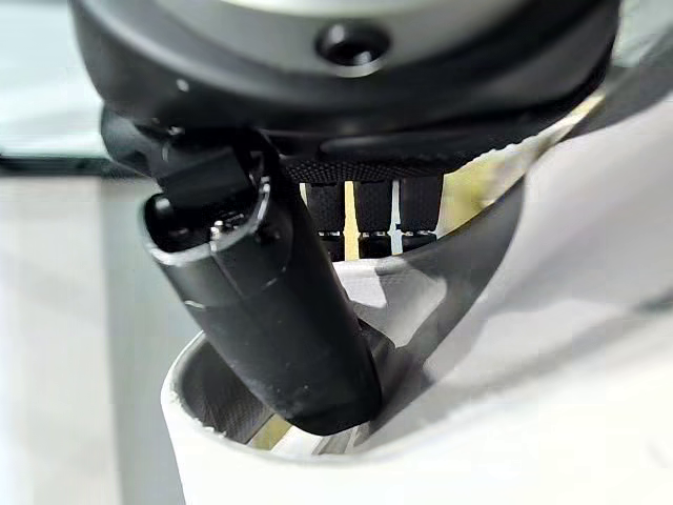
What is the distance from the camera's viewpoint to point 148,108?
0.168 ft

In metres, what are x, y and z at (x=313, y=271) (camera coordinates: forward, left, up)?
(0.065, 0.005, -0.002)

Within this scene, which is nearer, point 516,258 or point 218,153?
point 218,153

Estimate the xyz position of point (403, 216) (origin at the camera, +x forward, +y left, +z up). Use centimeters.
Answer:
(13.7, -2.9, 1.9)

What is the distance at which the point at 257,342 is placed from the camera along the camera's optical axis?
0.065 metres

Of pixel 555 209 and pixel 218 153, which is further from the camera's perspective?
pixel 555 209

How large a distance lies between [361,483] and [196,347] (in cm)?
5.8

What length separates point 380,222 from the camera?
0.143 m

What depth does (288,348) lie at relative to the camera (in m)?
0.068

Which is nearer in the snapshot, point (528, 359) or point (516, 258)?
point (528, 359)

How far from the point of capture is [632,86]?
8.1 centimetres

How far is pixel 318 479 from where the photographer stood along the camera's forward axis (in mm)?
64

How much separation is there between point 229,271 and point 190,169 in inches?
0.76

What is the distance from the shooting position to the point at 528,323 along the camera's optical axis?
0.247 ft

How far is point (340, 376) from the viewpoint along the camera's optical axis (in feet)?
0.248

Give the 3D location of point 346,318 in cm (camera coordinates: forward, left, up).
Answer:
(7.4, -0.2, -1.3)

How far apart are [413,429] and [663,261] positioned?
59 millimetres

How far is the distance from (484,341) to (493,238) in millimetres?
34

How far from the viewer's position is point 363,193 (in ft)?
0.426

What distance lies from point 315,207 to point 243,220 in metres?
0.078
